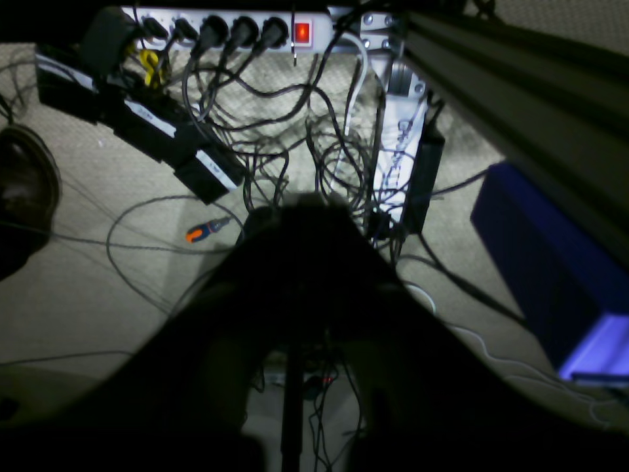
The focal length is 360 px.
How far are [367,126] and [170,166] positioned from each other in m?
0.368

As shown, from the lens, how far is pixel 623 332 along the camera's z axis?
12.2 centimetres

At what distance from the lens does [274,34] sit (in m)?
0.472

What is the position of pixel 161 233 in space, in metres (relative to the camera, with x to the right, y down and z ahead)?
(-0.340, -0.006, 0.790)

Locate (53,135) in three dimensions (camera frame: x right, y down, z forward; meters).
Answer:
(-0.495, -0.190, 0.670)

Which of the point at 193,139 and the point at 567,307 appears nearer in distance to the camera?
the point at 567,307

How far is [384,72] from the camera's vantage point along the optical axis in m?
0.502

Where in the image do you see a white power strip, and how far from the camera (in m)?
[323,31], 0.476 m

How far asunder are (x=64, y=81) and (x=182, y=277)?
1.514ft

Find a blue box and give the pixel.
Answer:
(570, 282)

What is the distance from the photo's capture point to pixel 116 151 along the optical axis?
689 millimetres

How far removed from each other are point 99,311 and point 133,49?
0.702m

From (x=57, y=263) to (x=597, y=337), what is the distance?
1.019 metres

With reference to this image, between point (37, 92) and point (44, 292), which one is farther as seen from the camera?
point (44, 292)

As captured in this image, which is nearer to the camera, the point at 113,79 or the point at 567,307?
the point at 567,307

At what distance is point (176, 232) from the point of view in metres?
0.789

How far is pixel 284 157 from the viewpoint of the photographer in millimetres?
660

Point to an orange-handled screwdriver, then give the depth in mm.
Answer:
(206, 229), 775 mm

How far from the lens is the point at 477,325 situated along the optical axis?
88.9 centimetres

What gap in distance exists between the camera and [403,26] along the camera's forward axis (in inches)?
16.65

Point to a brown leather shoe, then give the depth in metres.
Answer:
(23,180), 0.695 metres
